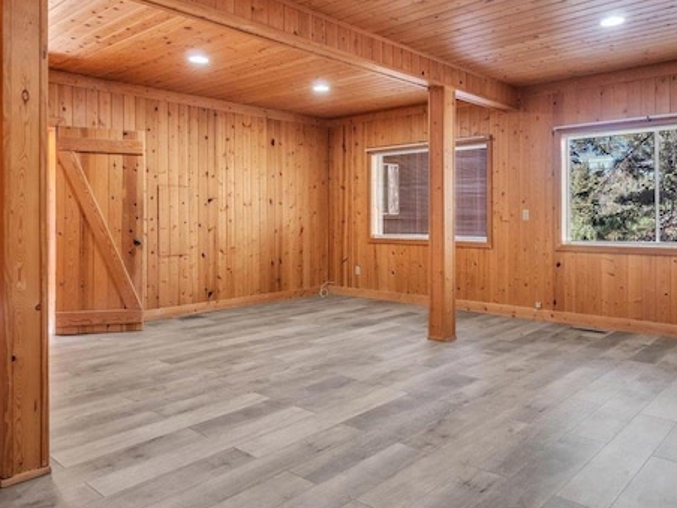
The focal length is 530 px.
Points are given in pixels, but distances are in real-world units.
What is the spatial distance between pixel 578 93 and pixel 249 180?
4360 millimetres

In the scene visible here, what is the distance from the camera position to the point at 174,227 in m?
6.70

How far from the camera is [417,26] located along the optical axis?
166 inches

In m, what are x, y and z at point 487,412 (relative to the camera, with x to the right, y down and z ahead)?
(0.92, 0.97, 3.31)

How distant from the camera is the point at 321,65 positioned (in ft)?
17.2

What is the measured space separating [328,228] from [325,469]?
606 cm

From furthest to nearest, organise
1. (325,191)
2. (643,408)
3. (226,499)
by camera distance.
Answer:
(325,191) → (643,408) → (226,499)

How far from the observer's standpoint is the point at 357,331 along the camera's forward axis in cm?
567

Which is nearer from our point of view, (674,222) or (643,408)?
(643,408)

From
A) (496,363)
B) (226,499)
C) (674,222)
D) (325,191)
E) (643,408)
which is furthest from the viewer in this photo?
(325,191)

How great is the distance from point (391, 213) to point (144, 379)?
4693mm

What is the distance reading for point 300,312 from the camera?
6841 millimetres

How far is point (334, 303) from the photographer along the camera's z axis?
296 inches

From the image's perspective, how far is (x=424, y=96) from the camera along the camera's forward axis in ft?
22.0

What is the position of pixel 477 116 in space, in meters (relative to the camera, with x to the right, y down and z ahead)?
(1.79, -1.78, 6.71)

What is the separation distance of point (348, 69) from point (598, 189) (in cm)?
316

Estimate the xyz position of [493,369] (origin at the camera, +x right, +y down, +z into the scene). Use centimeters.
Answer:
(122, 90, 422)

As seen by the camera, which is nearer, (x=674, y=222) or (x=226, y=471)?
(x=226, y=471)

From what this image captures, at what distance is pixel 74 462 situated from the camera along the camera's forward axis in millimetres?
2777

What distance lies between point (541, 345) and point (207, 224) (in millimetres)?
4323

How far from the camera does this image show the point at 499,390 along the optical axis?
3720mm

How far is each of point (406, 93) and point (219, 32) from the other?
2863 millimetres

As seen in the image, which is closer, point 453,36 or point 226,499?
point 226,499
